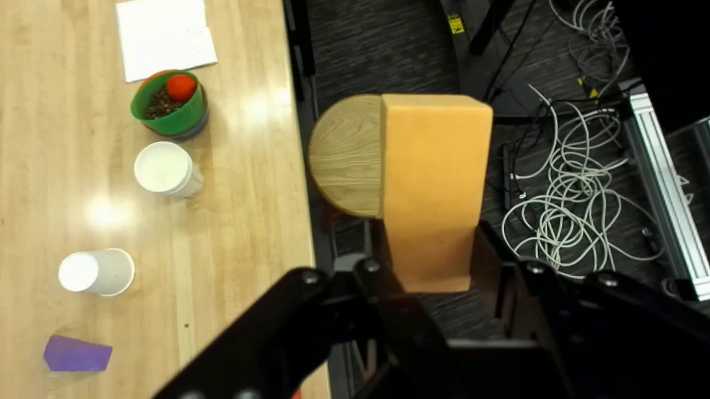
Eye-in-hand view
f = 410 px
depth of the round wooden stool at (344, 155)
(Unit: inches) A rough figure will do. 43 in
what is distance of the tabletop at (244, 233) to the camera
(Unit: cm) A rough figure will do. 71 cm
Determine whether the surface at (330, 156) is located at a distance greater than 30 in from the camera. yep
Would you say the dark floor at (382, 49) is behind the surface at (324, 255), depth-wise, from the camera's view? yep
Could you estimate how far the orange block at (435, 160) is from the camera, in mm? 155 mm
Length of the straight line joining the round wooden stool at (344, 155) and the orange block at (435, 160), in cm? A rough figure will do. 95 cm
